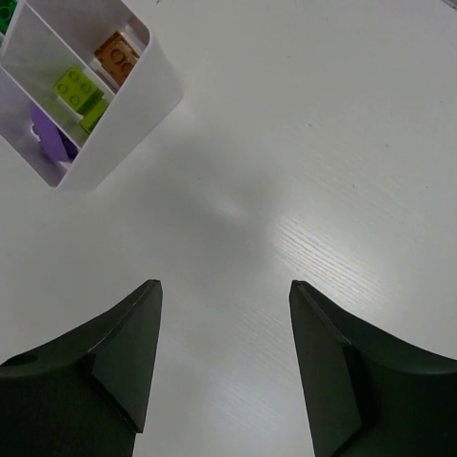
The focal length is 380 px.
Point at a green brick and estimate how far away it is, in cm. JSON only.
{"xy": [74, 88], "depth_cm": 35.5}
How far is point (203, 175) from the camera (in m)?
0.377
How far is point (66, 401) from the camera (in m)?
0.062
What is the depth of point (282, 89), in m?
0.367
